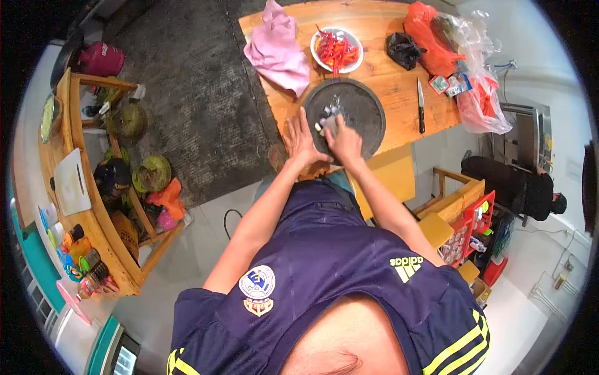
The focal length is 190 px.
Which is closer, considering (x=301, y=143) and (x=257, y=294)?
(x=257, y=294)

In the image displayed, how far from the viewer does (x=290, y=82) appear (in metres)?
0.473

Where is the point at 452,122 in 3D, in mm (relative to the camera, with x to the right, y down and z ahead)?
(649, -287, 612)

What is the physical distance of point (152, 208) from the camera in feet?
3.532

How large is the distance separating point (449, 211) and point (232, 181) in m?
1.482

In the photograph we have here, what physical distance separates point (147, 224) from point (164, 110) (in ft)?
2.598

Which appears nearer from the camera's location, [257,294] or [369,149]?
[257,294]

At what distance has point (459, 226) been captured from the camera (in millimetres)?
937

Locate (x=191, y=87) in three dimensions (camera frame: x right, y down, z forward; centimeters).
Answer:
(-76.2, -68.7, 101.2)

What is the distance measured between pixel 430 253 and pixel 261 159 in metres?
1.153

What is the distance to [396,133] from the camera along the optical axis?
1.945 ft

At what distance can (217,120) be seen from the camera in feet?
3.672

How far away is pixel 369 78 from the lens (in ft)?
1.698

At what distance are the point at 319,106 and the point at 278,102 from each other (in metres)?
0.118

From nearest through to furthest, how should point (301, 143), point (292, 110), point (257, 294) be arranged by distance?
1. point (257, 294)
2. point (301, 143)
3. point (292, 110)

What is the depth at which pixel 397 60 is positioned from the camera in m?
0.488

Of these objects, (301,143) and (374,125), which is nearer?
(301,143)

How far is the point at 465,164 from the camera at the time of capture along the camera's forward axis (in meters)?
1.545

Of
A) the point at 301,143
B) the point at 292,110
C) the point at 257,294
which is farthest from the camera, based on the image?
the point at 292,110

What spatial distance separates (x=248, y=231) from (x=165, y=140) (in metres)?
1.211

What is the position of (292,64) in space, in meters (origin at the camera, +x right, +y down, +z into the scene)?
(-0.032, -0.349, 0.461)

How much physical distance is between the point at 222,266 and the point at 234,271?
2.4 cm

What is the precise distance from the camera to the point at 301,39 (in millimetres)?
456
